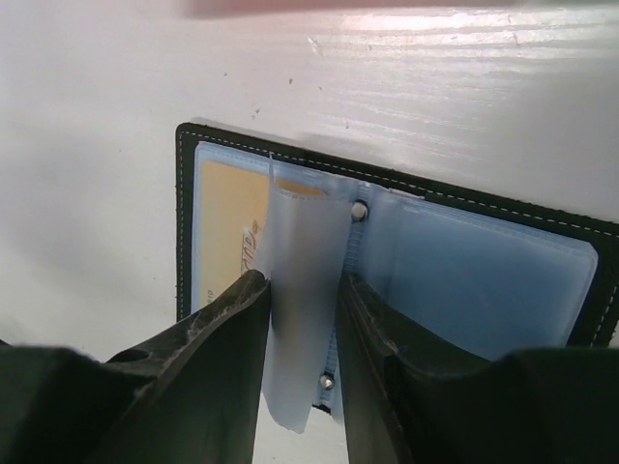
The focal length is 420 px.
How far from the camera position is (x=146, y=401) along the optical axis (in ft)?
0.154

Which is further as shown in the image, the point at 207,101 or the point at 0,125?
the point at 0,125

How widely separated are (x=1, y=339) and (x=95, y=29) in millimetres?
257

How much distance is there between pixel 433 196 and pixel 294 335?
2.72 inches

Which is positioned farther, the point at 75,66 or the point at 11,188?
the point at 11,188

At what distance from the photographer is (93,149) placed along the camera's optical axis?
0.663 feet

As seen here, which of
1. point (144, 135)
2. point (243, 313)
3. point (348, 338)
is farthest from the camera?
point (144, 135)

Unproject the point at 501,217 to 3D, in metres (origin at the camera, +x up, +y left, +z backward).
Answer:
(0.004, -0.056, -0.121)

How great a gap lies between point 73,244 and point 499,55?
0.743ft

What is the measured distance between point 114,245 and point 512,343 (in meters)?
0.187

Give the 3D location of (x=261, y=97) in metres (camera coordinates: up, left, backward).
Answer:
(0.049, 0.017, -0.151)

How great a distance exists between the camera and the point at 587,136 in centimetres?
10.9

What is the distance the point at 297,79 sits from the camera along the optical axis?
142mm

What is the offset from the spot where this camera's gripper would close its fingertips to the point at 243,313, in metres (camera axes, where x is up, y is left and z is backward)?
(-0.002, 0.014, 0.048)

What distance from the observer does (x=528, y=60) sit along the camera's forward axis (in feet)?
0.361

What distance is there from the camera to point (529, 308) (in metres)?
0.122

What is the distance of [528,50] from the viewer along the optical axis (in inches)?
4.31

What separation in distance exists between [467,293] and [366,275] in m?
0.033

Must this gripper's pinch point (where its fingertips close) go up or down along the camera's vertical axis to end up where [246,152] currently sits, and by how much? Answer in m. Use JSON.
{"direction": "up", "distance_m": 0.048}

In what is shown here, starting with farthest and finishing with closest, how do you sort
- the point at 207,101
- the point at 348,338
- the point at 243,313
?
the point at 207,101 → the point at 348,338 → the point at 243,313

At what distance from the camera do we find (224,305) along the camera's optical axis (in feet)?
0.348

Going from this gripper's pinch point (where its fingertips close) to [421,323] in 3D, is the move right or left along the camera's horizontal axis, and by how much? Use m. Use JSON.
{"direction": "right", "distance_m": 0.040}

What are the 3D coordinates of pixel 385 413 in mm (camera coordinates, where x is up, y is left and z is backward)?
(-30, -13, -69)

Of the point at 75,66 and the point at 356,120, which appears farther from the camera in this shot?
the point at 75,66

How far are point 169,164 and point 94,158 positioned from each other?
0.051 meters

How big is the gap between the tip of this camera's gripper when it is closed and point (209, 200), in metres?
0.055

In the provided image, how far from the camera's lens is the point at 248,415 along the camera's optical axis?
0.108 meters
